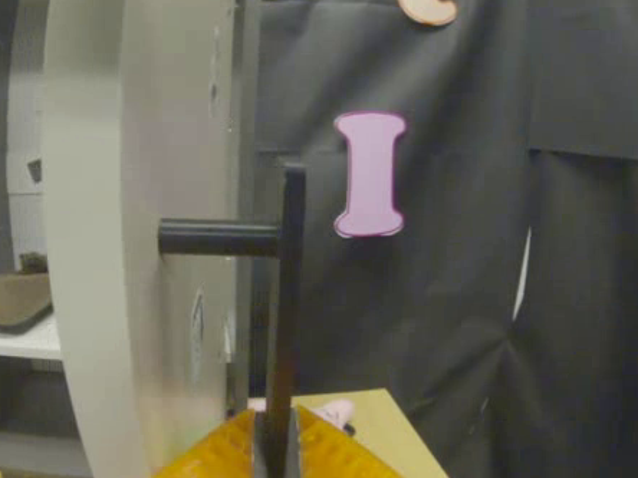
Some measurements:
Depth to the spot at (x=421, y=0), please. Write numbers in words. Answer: thirty-seven inches
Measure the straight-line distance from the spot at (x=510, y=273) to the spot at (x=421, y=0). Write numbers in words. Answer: thirty-two inches
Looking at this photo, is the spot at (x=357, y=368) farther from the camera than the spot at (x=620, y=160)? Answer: yes
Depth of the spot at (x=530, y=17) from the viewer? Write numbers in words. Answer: thirty-eight inches
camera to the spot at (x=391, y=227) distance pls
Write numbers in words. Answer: forty-two inches
